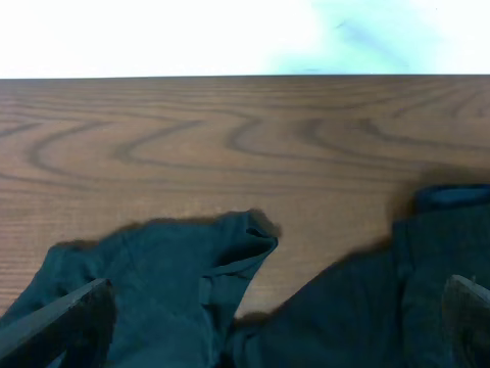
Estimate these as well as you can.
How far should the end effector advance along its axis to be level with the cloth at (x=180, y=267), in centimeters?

about 21.9 cm

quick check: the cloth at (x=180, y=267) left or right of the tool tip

left

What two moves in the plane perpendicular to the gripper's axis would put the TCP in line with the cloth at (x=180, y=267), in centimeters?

10.6 cm left, 16.4 cm down

